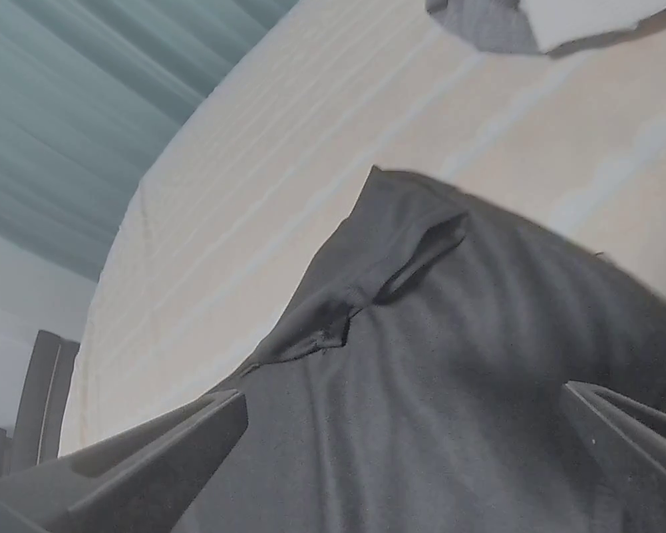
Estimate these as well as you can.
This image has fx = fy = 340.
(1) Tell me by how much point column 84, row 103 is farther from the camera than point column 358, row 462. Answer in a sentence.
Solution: How much farther point column 84, row 103 is than point column 358, row 462 from the camera: 1117 mm.
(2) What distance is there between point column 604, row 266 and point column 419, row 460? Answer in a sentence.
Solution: Measured point to point, point column 604, row 266 and point column 419, row 460 are 118 mm apart.
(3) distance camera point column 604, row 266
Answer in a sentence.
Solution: From the lens, point column 604, row 266 is about 112 mm away.
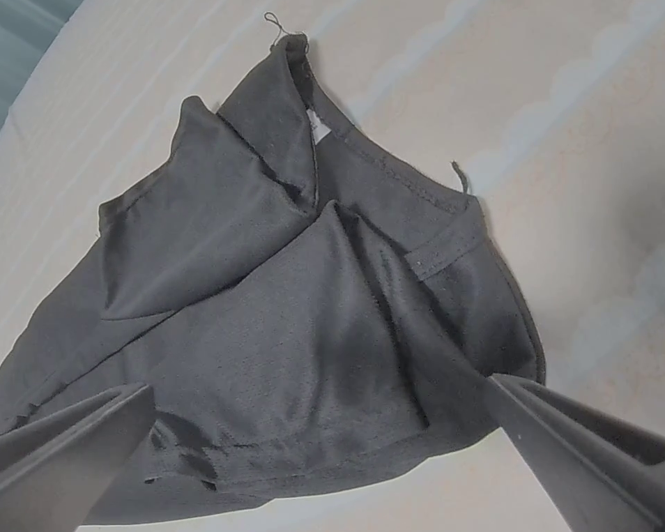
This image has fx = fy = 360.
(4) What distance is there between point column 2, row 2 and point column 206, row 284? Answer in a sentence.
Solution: Measured point to point, point column 2, row 2 and point column 206, row 284 are 1741 mm apart.
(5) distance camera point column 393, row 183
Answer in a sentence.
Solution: From the lens, point column 393, row 183 is about 161 mm away.
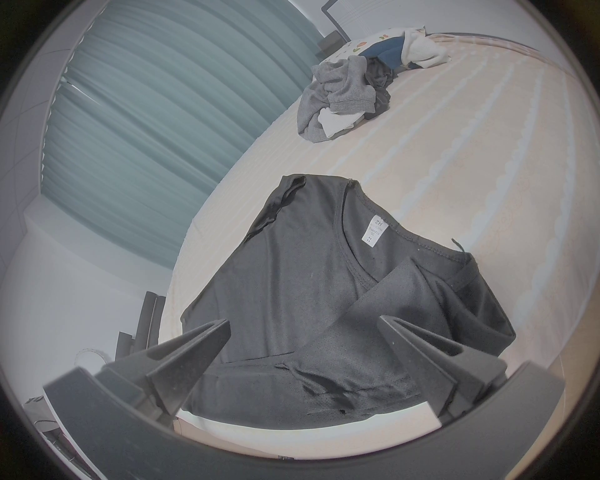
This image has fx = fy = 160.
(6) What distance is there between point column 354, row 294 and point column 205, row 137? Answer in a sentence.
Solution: Measured point to point, point column 354, row 294 and point column 205, row 137 are 1644 mm apart.
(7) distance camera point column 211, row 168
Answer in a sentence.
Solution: From the lens, point column 211, row 168 is about 1358 mm away.
